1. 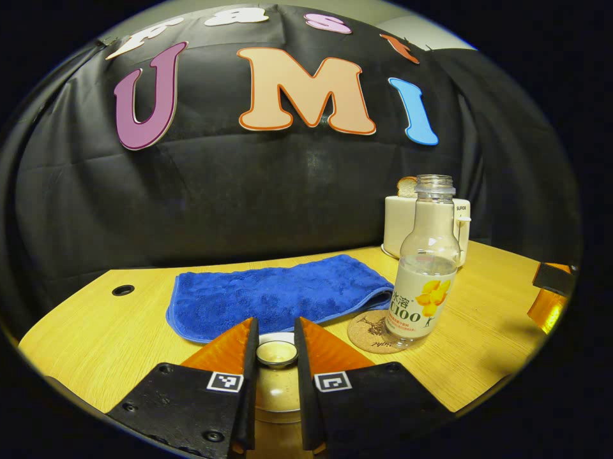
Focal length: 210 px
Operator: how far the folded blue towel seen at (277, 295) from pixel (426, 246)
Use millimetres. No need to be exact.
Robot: 193
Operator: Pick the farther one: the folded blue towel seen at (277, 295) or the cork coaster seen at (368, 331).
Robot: folded blue towel
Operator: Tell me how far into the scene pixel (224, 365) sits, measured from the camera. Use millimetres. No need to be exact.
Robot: 75
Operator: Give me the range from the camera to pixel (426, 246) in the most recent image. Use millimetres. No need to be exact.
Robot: 157
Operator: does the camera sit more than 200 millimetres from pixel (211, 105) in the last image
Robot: Yes.
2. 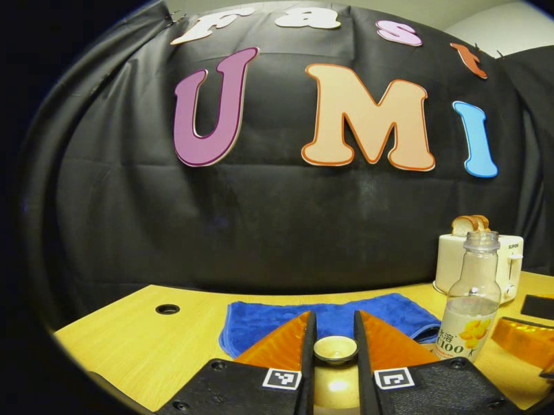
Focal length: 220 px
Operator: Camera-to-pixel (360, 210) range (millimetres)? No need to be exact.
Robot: 452
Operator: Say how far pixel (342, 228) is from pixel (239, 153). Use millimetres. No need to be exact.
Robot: 294
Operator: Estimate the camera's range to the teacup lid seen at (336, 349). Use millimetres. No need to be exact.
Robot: 93
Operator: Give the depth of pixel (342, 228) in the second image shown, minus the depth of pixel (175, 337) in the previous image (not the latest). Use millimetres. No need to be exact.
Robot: 280
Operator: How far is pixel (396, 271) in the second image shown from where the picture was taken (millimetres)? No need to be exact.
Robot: 456
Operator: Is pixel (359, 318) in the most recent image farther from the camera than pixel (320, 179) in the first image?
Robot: No.
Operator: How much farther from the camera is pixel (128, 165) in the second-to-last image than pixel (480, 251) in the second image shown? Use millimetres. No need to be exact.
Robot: 191
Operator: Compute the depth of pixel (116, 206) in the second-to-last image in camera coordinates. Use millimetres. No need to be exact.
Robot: 330
